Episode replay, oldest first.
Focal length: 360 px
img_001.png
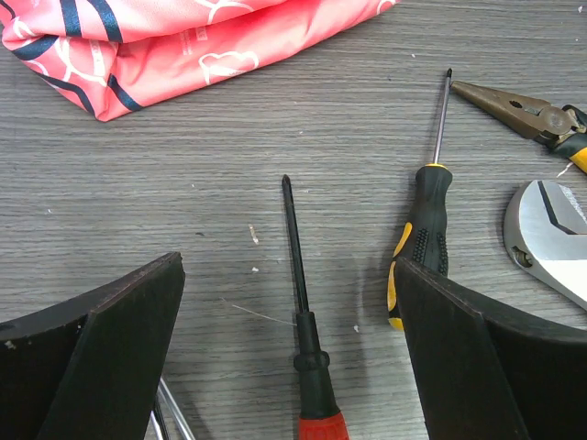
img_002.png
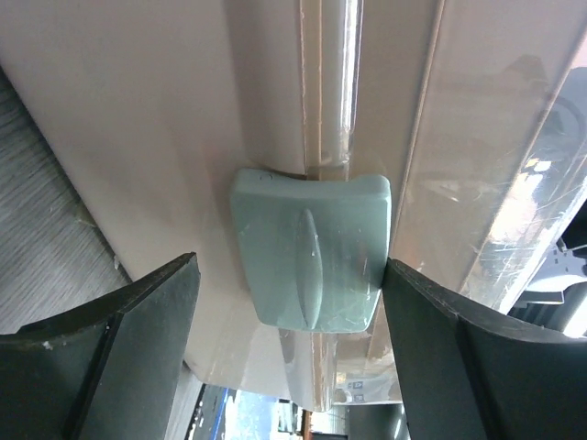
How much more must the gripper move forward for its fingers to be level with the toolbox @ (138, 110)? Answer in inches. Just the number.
0.6
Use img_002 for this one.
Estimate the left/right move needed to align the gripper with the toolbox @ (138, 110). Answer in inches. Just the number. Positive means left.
1.8
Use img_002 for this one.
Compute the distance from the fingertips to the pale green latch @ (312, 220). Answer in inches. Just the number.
1.5
